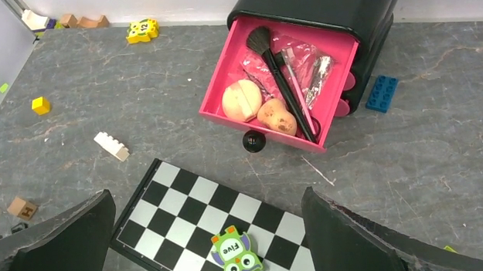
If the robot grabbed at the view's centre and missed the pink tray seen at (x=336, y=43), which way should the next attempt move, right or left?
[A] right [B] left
A
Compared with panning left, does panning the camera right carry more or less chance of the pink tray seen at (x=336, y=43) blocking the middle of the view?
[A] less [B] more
B
